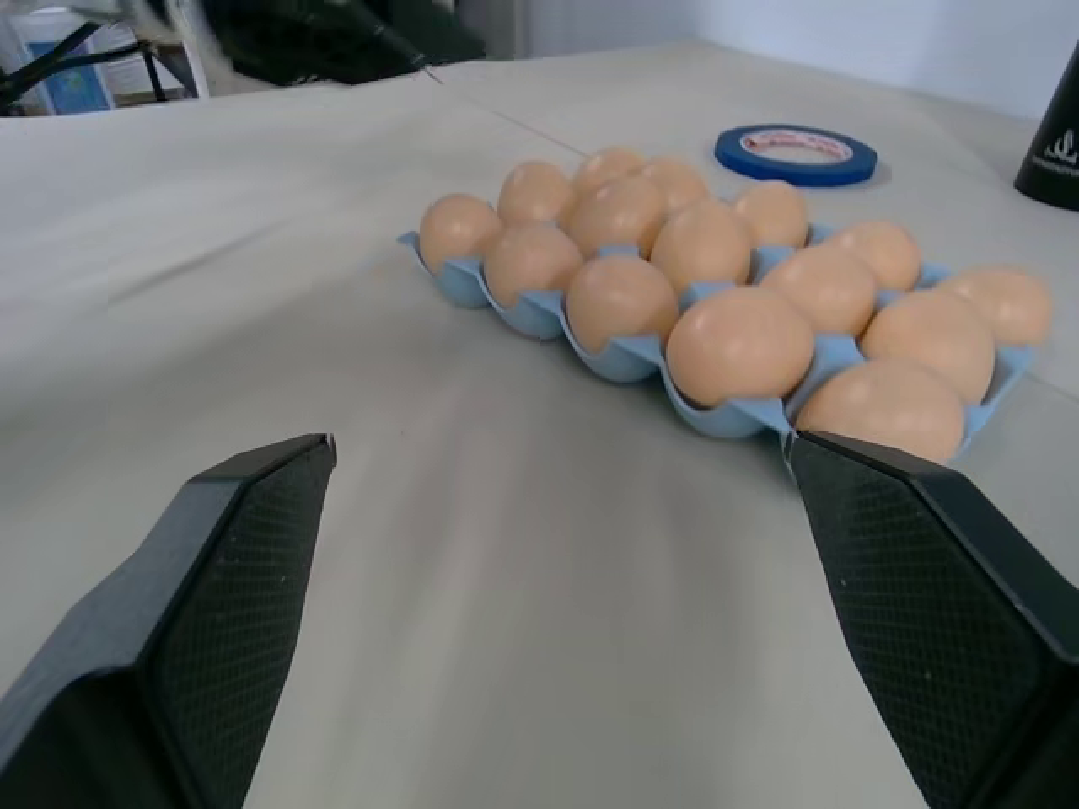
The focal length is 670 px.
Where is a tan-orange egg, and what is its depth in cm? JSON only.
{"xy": [739, 344], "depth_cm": 22.2}
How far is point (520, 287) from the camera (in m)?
0.279
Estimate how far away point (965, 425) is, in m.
0.213
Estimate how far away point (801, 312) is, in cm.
24.1
